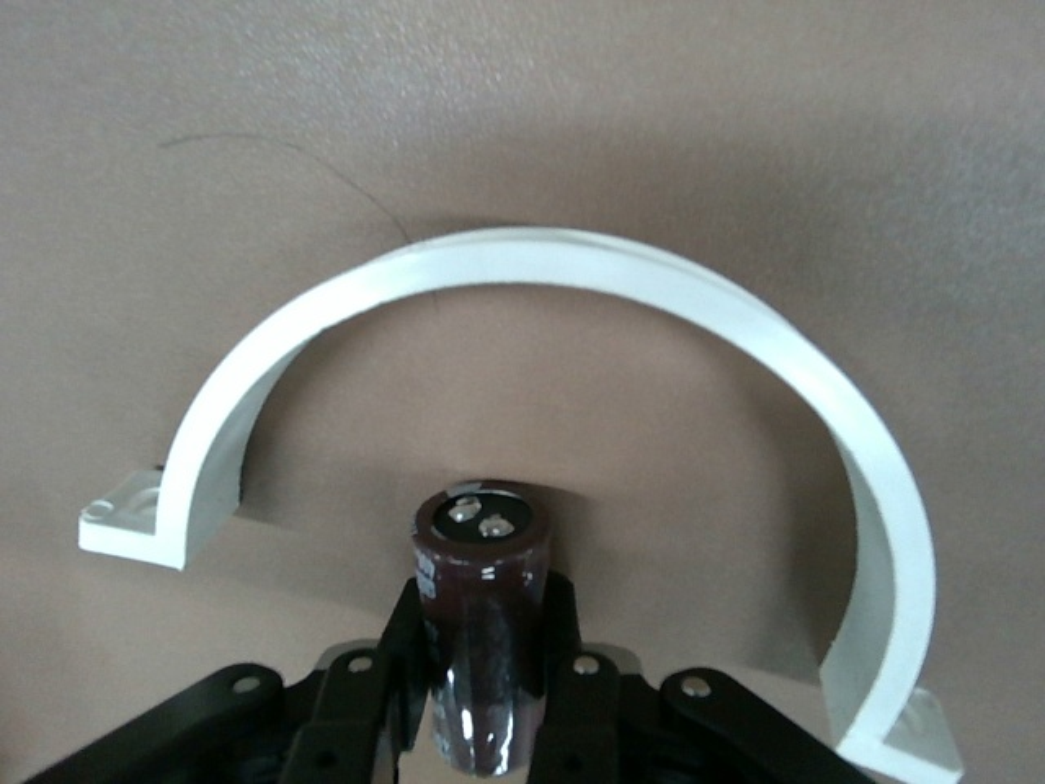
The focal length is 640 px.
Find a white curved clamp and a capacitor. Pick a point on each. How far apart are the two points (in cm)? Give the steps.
White curved clamp: at (541, 271), depth ≈ 10.4 cm
Capacitor: at (480, 565), depth ≈ 12.4 cm
Difference in the image plane ≈ 5.5 cm
Depth difference = 12.4 - 10.4 = 2.0 cm
Total distance = √(difference in the image plane² + depth difference²) = √(5.5² + 2.0²) = 5.9 cm
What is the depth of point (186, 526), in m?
0.13
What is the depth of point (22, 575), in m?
0.18
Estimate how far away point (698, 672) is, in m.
0.11
